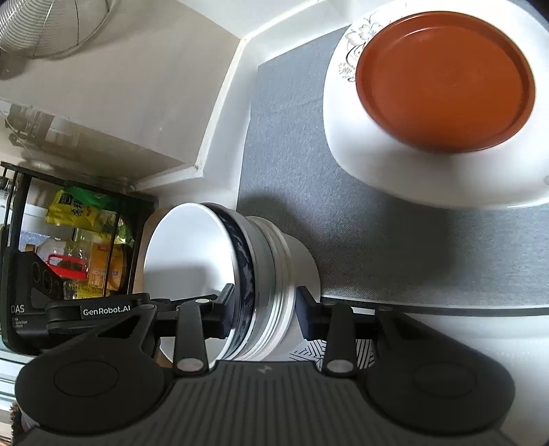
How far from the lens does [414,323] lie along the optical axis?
0.073m

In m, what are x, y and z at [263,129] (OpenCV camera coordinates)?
(-0.007, -0.119, 0.284)

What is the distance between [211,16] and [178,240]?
1.040 feet

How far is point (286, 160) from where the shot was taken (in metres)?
0.251

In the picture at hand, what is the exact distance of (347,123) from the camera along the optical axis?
0.178 metres

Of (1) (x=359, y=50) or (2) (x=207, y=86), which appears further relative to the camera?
(2) (x=207, y=86)

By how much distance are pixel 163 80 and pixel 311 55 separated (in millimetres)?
177

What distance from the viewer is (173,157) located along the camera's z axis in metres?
0.271

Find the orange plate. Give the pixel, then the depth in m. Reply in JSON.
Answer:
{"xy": [446, 85], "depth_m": 0.133}

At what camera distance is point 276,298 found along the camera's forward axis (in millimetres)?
146

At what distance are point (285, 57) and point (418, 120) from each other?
0.714ft

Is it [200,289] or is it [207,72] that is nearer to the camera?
[200,289]

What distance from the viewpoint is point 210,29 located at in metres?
0.268

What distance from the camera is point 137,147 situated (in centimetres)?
24.8

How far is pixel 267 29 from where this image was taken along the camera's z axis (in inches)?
10.75

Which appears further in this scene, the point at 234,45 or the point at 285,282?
the point at 234,45

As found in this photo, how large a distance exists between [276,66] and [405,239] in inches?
10.74

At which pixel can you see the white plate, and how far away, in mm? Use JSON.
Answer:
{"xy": [412, 174], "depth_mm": 142}

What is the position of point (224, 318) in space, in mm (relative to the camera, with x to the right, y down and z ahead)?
(-18, 35, 96)
